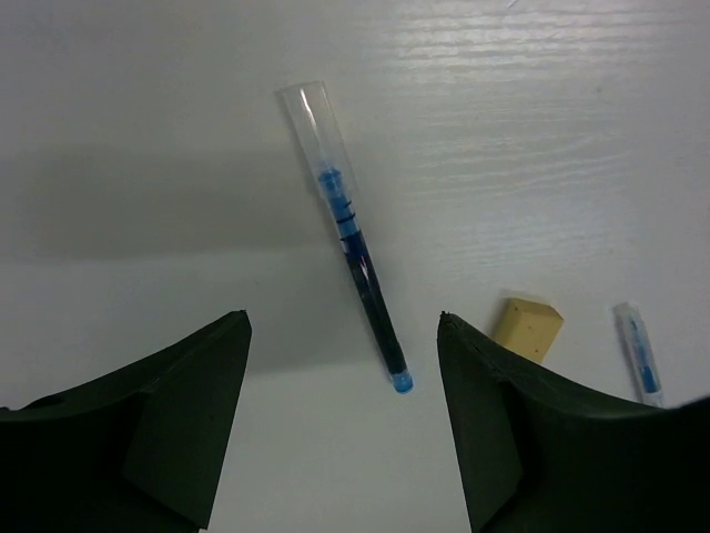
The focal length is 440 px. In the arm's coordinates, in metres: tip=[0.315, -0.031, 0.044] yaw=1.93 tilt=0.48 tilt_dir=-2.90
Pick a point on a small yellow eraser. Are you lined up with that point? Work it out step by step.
Small yellow eraser: pixel (528, 327)
Going straight down, the gripper lands at: (337, 275)
Error right in the image ≈ 0.084 m
Error up in the image ≈ -0.025 m
Image right, in the arm's axes = (cos(yaw), sin(yaw)) = (cos(1.93), sin(1.93)) = (-0.352, 0.936)
Image up, in the arm's axes = (-sin(yaw), cos(yaw)) = (-0.936, -0.352)
Move = error right * image right + error up * image up = 0.084 * (-0.352, 0.936) + (-0.025) * (-0.936, -0.352) = (-0.006, 0.087) m
Target = tip + move = (0.315, -0.031) + (-0.006, 0.087) = (0.309, 0.056) m
Distance to move = sqrt((-0.006)^2 + 0.087^2) = 0.087 m
Lined up (within 0.02 m)? 0.087 >= 0.02, so no
